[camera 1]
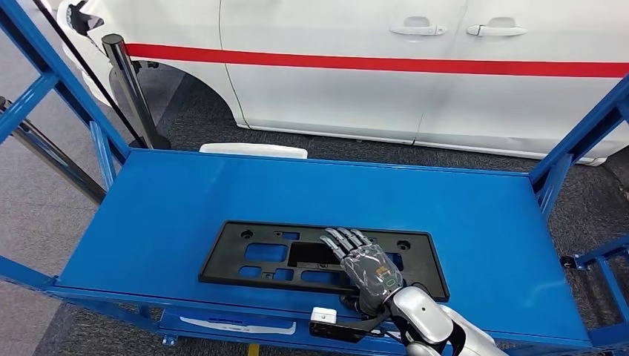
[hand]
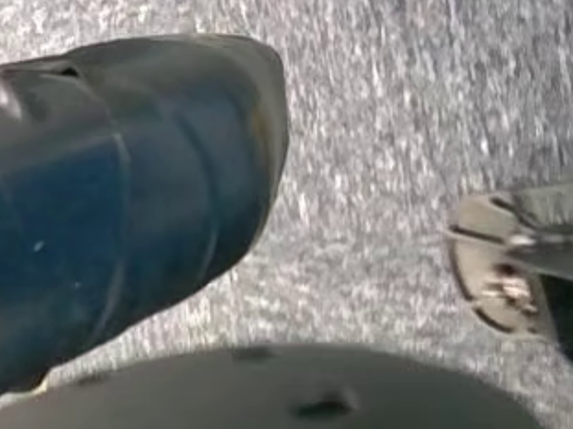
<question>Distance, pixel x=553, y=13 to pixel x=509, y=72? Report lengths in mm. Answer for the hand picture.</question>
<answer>38</answer>
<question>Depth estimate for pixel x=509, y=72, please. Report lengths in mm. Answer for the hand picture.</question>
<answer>468</answer>
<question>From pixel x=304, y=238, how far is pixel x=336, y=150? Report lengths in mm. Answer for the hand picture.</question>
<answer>67</answer>
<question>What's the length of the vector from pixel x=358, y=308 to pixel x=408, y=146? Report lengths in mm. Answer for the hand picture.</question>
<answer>115</answer>
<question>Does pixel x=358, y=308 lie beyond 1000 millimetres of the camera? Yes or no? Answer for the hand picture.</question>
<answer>No.</answer>
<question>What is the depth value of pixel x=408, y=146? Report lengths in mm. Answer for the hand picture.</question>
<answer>508</answer>
